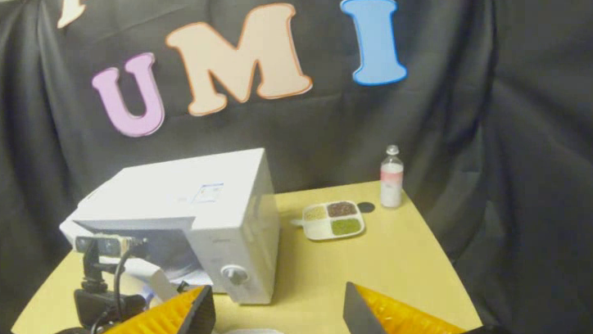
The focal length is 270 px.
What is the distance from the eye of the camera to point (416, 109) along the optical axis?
2.259 ft

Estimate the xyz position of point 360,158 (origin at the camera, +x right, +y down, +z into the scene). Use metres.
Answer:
(0.195, -0.031, 0.774)

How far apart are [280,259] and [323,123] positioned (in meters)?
0.43

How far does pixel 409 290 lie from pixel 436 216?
564mm

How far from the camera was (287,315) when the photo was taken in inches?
16.39

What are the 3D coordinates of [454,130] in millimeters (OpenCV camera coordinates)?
(508, -139, 727)

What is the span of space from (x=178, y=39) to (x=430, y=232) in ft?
2.86

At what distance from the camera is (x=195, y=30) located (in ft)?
1.93

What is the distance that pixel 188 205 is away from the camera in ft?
1.27

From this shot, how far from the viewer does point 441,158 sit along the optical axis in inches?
30.67

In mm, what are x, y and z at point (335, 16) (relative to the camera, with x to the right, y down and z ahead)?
(111, -454, 585)

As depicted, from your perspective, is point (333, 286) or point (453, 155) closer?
point (333, 286)

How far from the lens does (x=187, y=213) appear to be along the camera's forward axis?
0.37 metres

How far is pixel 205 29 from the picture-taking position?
0.59 metres

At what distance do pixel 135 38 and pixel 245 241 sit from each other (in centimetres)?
71.7

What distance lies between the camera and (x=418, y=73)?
65.1cm

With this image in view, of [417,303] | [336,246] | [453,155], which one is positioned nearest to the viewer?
[417,303]

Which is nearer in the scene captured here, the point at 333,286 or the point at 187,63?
the point at 333,286

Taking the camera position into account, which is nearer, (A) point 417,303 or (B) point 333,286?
(A) point 417,303

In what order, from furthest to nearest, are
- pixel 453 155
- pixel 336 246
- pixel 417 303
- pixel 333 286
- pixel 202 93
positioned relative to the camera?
pixel 453 155 → pixel 202 93 → pixel 336 246 → pixel 333 286 → pixel 417 303

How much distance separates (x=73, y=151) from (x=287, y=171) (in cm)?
79.4

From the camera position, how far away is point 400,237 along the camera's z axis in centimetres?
56.7

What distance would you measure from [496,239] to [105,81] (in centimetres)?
142.4
